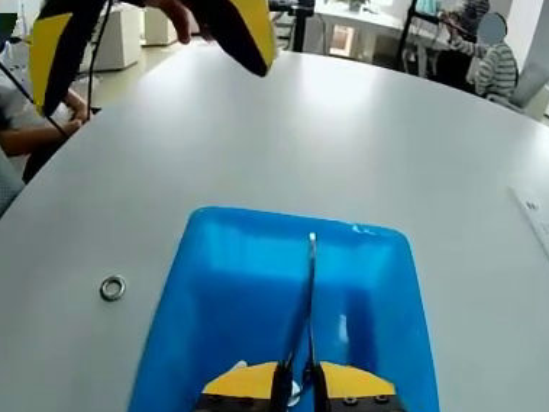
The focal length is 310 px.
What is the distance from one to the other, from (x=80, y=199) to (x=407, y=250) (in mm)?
269

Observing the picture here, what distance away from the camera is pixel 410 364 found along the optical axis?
118mm

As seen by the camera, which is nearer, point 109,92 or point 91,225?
point 91,225

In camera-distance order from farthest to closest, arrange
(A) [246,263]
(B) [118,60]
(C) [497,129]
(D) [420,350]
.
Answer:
(B) [118,60]
(C) [497,129]
(A) [246,263]
(D) [420,350]

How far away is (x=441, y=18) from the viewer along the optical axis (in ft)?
4.390

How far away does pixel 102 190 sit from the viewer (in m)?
0.252

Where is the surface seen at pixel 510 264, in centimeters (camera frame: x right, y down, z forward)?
(21.9, 5.2, 22.0)

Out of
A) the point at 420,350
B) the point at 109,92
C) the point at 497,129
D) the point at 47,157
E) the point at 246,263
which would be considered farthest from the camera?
the point at 109,92

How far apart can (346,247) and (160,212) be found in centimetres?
15.1

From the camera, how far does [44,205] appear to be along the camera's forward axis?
0.233 meters

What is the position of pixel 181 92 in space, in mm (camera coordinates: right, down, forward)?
(-143, -173, 430)

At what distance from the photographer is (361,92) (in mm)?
493

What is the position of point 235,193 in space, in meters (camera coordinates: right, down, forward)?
(-0.034, -0.011, 0.262)

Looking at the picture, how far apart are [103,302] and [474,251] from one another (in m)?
0.298

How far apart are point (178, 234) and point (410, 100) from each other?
47.3 centimetres

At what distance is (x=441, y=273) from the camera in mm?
210

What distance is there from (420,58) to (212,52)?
1885 mm

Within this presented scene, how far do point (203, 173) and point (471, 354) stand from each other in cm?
26.7

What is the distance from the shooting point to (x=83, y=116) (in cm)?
74.9

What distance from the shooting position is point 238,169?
28.8 centimetres

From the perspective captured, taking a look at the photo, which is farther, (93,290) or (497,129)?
(497,129)

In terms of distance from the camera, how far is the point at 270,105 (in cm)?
40.9

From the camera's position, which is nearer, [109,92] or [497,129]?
[497,129]
